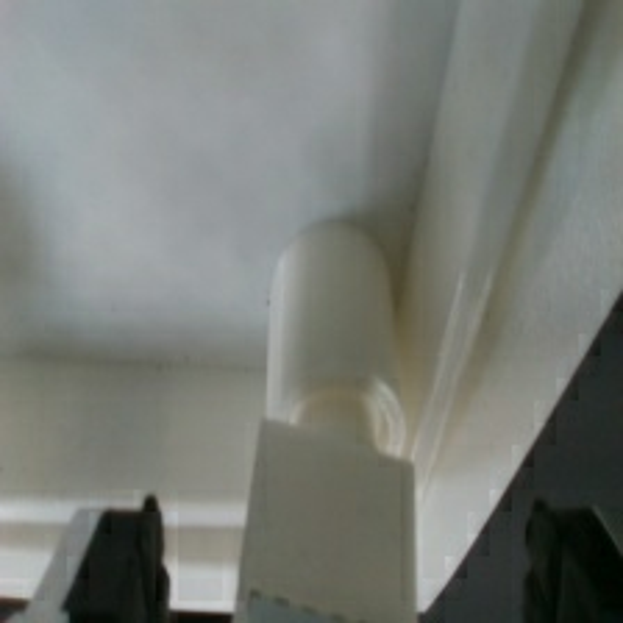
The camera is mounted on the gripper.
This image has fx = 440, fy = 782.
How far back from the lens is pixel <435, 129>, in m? ~0.094 m
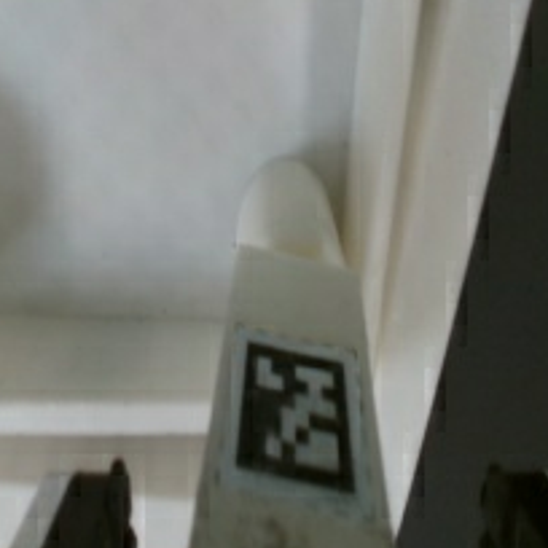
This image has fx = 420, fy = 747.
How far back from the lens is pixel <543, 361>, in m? ~0.172 m
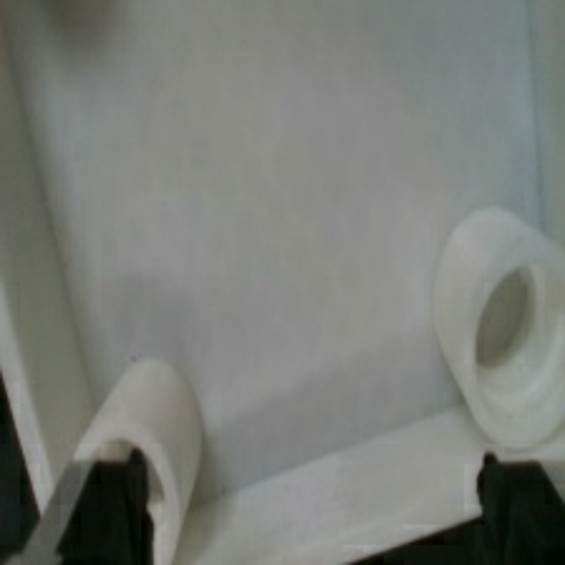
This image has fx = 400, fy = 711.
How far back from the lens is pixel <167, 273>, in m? ~0.136 m
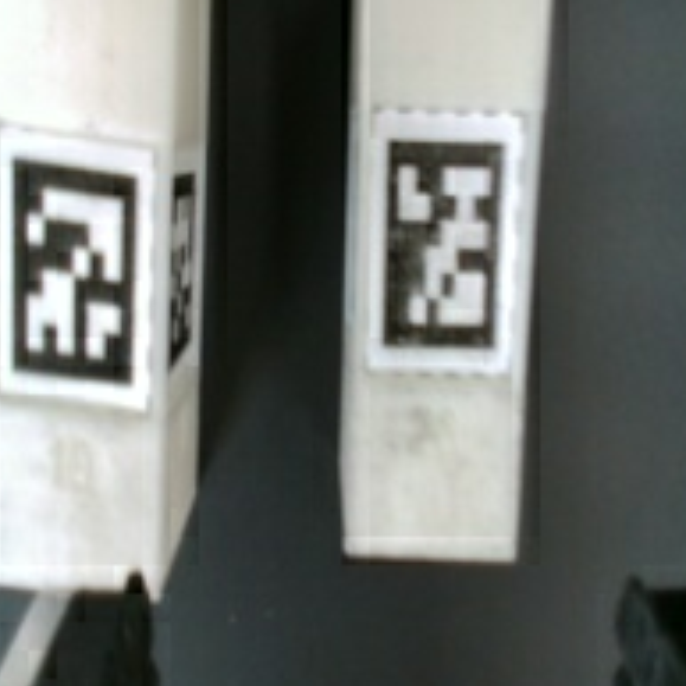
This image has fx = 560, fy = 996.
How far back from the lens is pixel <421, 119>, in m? ~0.089 m
